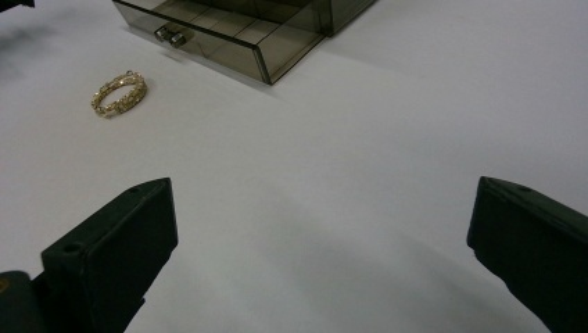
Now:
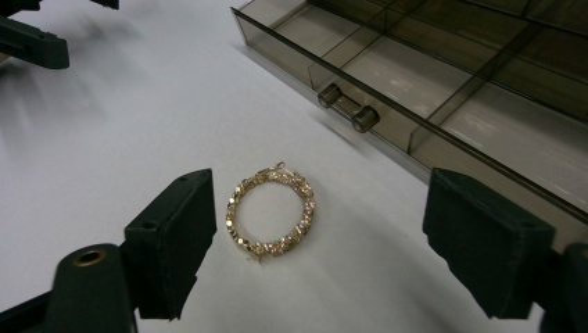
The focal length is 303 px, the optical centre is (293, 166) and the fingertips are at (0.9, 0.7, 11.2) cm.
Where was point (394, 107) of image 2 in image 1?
[188, 26]
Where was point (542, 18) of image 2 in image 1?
out of view
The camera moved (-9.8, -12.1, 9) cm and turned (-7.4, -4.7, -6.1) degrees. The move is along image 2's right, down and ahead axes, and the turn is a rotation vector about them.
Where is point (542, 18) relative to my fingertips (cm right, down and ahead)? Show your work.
Match in image 1: out of view, so can't triangulate
Depth ≈ 12.8 cm
Right of the camera ≈ 10.7 cm
Down from the camera ≈ -6.3 cm
From the fingertips = (right, down, depth) − fingertips = (10.7, -6.3, 12.8) − (0.9, 0.7, 11.2) = (9.8, -7.0, 1.6) cm
Between the fingers? no
